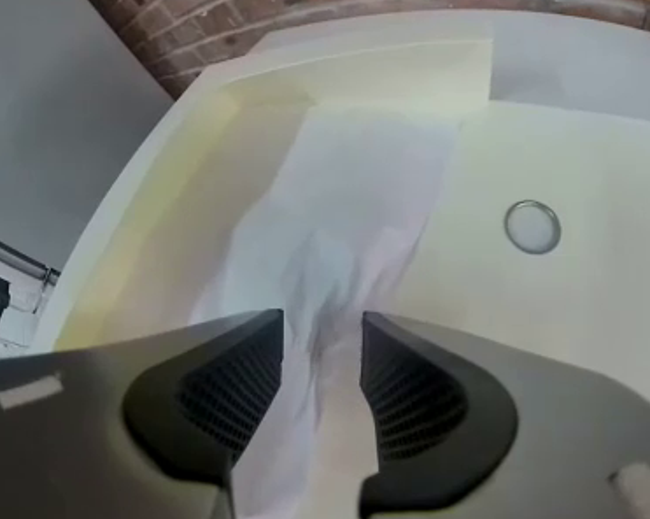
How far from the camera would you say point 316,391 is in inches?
4.86

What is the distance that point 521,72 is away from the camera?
0.450ft

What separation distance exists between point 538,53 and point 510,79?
0.168 feet

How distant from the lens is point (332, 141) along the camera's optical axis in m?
0.175

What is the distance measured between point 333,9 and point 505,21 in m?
0.216

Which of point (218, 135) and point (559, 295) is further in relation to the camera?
point (218, 135)

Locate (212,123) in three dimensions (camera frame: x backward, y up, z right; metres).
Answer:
(-0.186, 0.107, -0.093)

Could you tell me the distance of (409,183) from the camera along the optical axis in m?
0.142

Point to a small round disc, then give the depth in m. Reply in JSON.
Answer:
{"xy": [531, 227], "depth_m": 0.110}

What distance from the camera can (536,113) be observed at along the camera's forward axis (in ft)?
0.398

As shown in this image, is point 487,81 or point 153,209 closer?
point 487,81

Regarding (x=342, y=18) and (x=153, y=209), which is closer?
(x=153, y=209)

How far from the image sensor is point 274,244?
0.522 feet

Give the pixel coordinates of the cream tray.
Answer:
(643, 260)

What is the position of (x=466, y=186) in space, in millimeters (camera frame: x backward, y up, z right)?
(-129, 36, 77)

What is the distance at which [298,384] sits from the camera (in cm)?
12.7

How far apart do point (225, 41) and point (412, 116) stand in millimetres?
443

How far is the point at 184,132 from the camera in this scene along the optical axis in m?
0.172

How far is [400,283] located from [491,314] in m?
0.044
